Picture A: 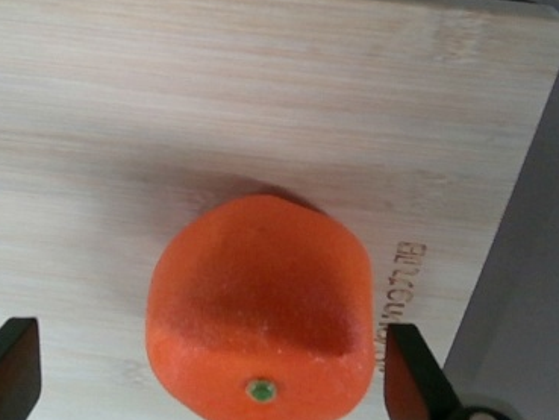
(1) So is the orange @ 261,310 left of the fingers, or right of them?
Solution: right
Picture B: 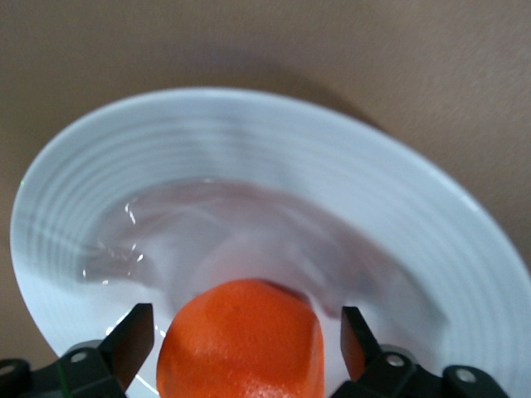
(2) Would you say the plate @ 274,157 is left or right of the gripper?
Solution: right
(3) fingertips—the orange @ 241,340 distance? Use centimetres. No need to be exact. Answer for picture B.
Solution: 5
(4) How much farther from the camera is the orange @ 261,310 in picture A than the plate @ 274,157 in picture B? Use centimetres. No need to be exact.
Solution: 5
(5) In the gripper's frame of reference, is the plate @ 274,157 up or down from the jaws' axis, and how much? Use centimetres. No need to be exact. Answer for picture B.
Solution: up 8
